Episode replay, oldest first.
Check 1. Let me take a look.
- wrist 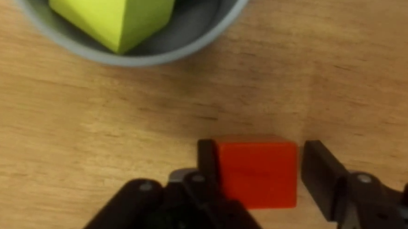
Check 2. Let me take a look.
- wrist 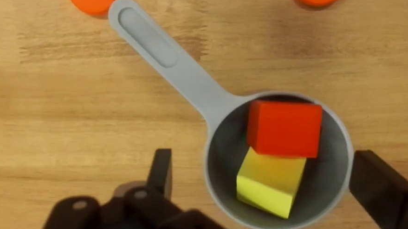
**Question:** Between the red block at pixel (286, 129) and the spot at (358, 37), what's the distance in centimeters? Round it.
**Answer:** It's about 10 cm.

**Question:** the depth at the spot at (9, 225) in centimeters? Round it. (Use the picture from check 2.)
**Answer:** 27 cm from the camera.

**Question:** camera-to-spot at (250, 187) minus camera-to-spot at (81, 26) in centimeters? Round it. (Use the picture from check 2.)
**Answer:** Roughly -4 cm.

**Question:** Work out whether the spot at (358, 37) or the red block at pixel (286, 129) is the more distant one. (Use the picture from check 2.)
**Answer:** Farther: the spot at (358, 37)

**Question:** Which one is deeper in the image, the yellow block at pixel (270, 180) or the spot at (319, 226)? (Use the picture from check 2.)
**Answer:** The more distant is the spot at (319, 226).

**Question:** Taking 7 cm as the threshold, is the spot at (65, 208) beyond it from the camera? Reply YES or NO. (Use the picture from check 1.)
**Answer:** YES

